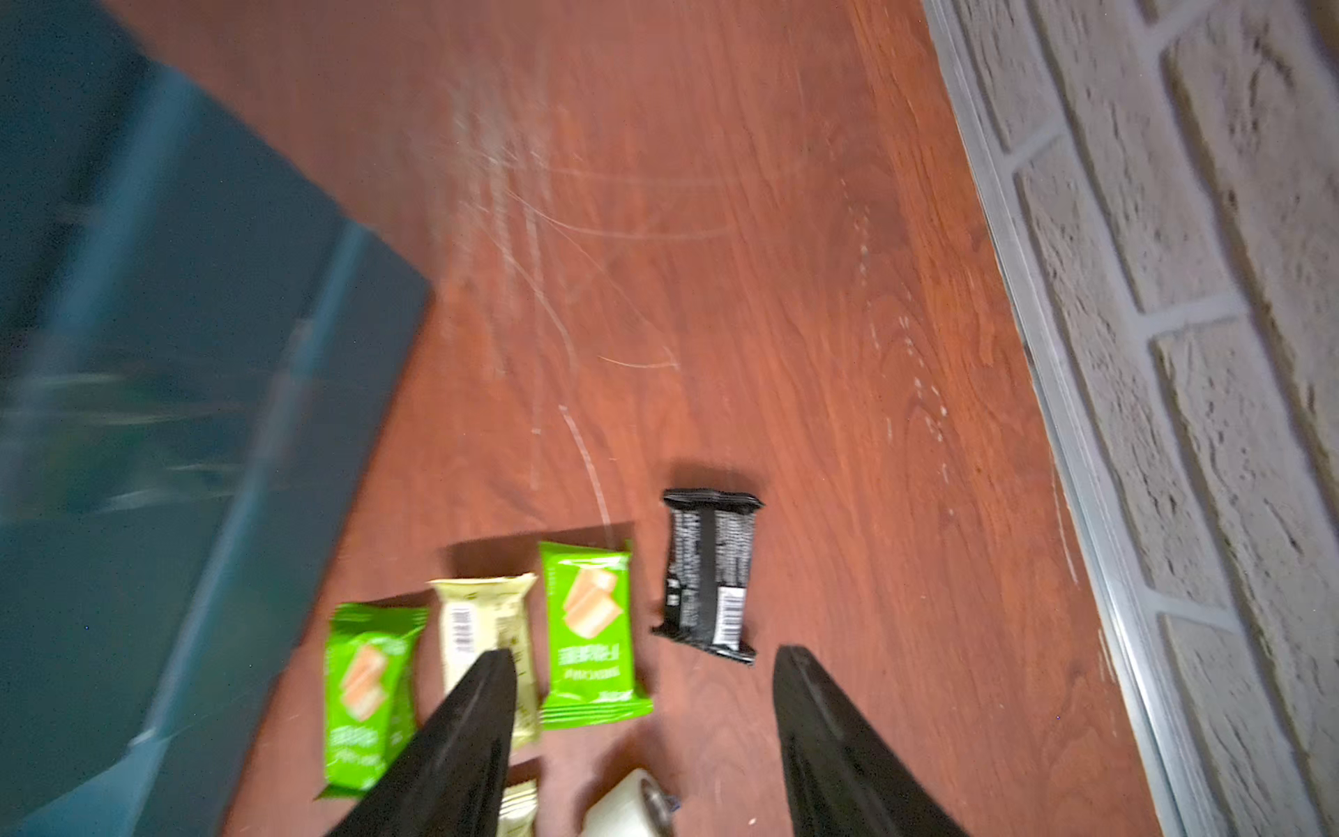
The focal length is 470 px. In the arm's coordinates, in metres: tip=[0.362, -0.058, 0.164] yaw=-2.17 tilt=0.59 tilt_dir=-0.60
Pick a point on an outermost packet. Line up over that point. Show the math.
Outermost packet: at (713, 573)
Going straight down, the gripper lands at: (655, 556)
Error right in the picture ≈ 0.028 m
Error up in the picture ≈ -0.004 m
Picture right, in the arm's axes = (cos(yaw), sin(yaw)) = (cos(-2.17), sin(-2.17)) = (-0.564, -0.826)
Picture up, in the arm's axes = (-sin(yaw), cos(yaw)) = (0.826, -0.564)
Move = error right * picture right + error up * picture up = 0.028 * (-0.564, -0.826) + (-0.004) * (0.826, -0.564) = (-0.019, -0.021) m
New position = tip + move = (0.362, -0.058) + (-0.019, -0.021) = (0.343, -0.079) m
Length of the move = sqrt((-0.019)^2 + (-0.021)^2) = 0.028 m
Lined up before the move (within 0.02 m)? 0.028 >= 0.02, so no
